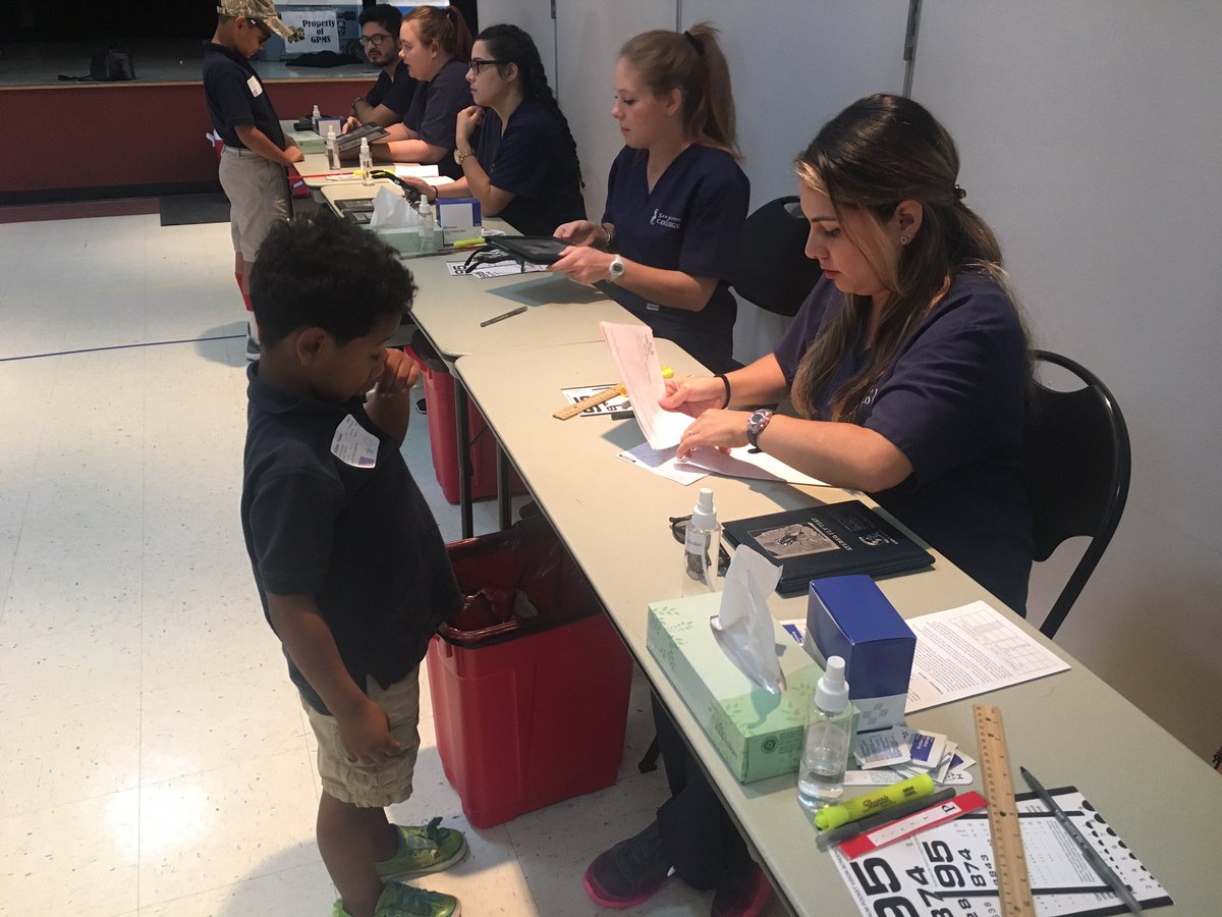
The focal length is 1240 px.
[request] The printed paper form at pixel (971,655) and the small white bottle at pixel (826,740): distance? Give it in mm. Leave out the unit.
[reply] 243
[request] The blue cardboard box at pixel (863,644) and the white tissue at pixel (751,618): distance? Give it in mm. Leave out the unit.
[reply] 96
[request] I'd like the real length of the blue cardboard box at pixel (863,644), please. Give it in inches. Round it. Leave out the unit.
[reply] 6
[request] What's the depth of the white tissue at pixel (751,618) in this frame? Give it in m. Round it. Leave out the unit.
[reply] 1.07
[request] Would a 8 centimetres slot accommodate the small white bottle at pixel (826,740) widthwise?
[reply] yes
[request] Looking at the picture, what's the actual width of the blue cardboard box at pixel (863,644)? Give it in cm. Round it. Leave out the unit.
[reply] 8
